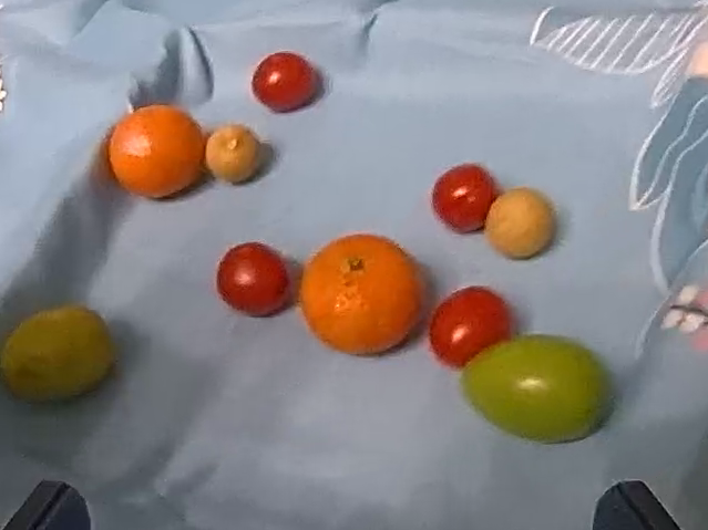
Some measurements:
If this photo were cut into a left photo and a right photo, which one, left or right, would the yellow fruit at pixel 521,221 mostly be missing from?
left
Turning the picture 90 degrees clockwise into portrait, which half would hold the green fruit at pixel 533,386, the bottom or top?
bottom
